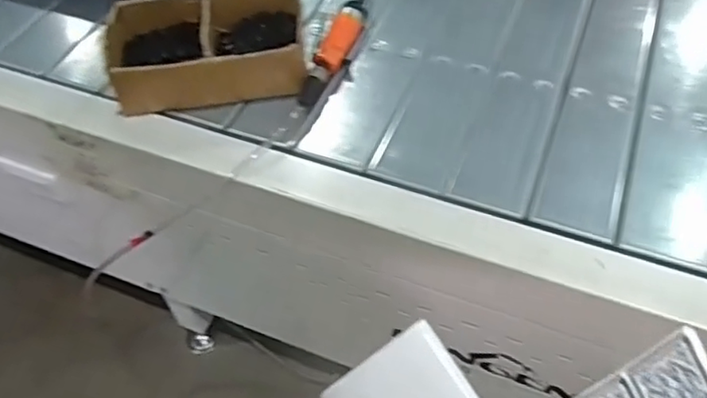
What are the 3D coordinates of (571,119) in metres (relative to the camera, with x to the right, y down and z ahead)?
(0.291, -0.108, 0.818)

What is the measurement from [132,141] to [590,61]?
665mm

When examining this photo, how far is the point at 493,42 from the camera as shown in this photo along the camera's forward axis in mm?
937

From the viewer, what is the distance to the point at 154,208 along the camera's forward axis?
0.96 meters

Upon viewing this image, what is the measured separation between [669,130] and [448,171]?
29.9cm

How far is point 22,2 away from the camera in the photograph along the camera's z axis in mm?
1065

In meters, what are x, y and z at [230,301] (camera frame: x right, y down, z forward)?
(-0.218, 0.179, 1.146)

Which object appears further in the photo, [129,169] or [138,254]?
[138,254]

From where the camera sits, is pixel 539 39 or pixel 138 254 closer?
pixel 539 39

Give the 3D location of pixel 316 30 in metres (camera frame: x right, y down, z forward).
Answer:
(-0.053, -0.246, 0.899)

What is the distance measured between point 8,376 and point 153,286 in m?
0.43

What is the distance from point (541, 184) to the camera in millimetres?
755

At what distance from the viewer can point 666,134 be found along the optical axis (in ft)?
2.60

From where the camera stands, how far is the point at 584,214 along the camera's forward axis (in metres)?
0.72

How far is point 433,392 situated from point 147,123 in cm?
68.0

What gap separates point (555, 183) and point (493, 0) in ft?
1.32

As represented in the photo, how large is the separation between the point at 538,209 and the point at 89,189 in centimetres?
68.7

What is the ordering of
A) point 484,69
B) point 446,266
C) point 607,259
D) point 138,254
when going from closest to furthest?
1. point 607,259
2. point 446,266
3. point 484,69
4. point 138,254

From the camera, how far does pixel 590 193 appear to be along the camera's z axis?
2.432ft

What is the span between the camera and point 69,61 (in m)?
1.07

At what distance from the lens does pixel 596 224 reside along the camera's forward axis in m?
0.72

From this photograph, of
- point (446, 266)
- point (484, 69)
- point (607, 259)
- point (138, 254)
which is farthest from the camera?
point (138, 254)

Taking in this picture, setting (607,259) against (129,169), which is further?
(129,169)
